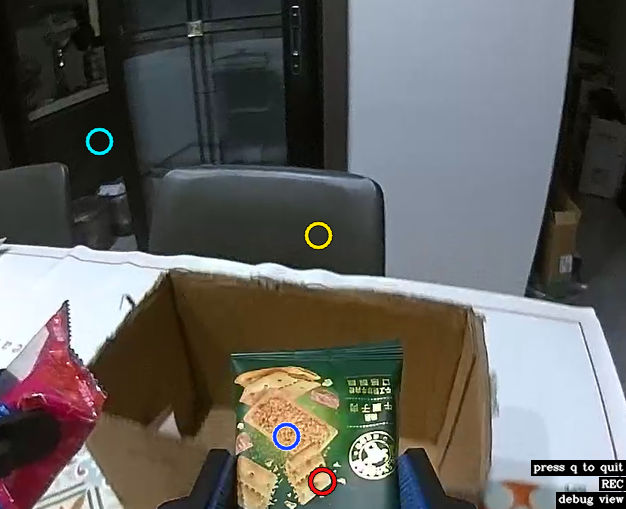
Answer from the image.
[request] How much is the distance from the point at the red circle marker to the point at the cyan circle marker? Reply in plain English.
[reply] They're about 2680 millimeters apart.
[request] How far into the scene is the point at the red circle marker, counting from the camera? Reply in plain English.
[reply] The depth is 102 millimeters.
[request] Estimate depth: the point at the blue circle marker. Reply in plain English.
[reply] Around 110 millimeters.
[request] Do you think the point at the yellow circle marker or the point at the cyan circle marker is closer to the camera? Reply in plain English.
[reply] The point at the yellow circle marker, I think.
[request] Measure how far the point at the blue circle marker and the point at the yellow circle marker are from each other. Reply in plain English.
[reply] About 569 millimeters.
